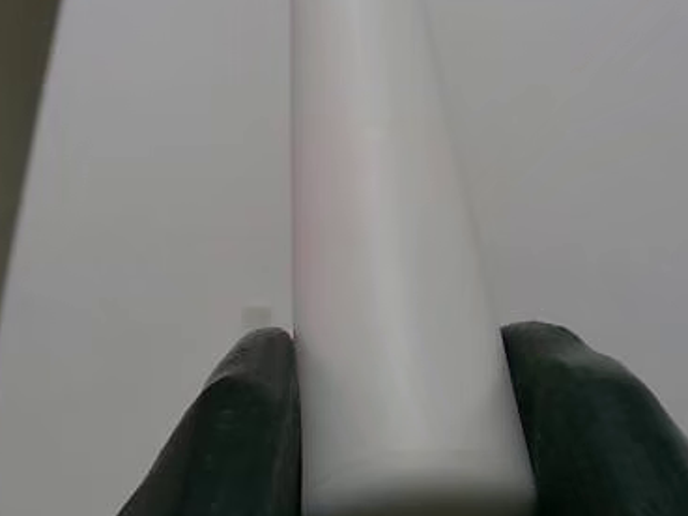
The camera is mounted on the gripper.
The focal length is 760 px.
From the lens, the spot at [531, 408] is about 0.077 m away.
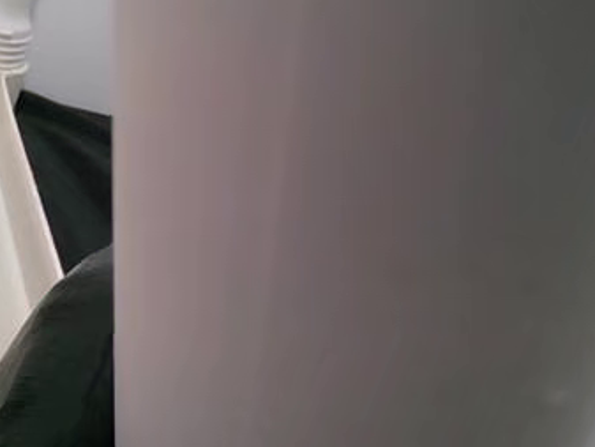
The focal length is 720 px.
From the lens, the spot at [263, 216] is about 0.054 m away.
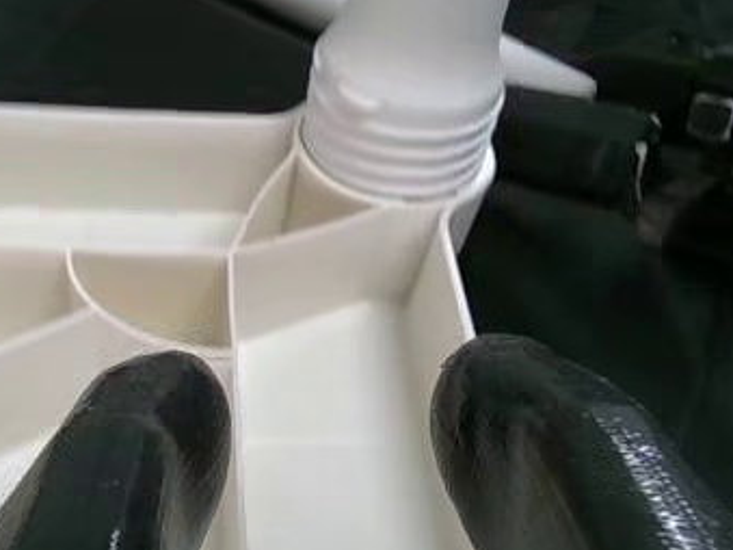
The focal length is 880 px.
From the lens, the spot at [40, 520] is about 0.062 m away.
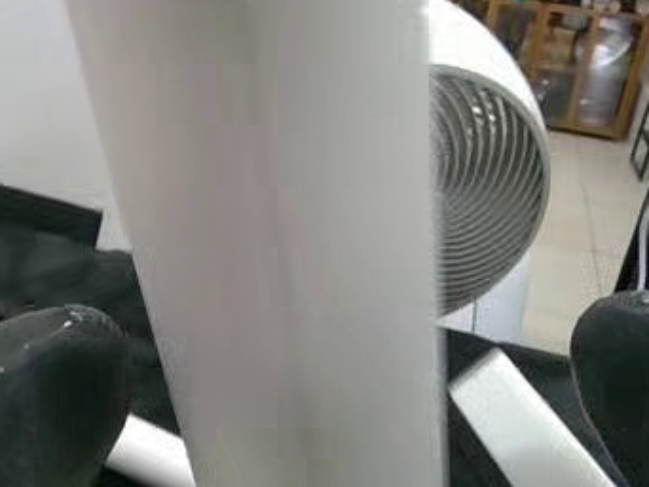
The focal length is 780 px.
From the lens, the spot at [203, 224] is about 0.076 m away.
